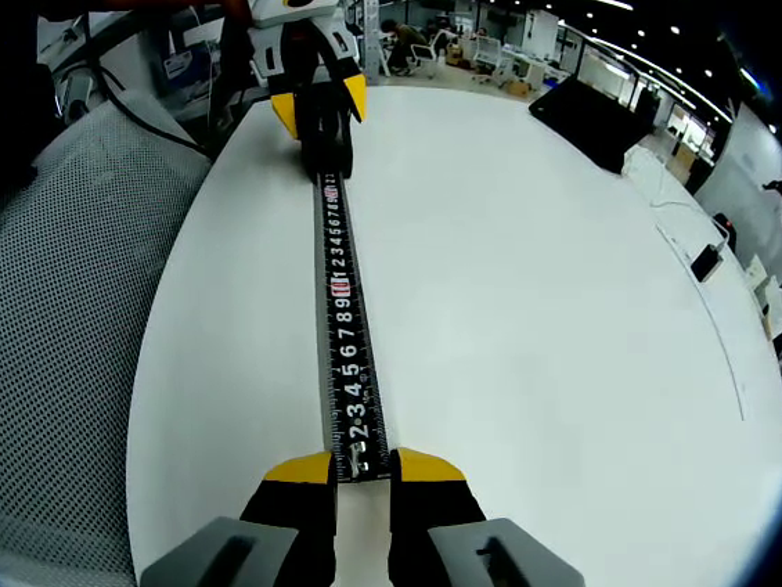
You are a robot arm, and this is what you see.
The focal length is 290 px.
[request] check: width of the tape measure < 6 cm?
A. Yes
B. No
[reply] A.
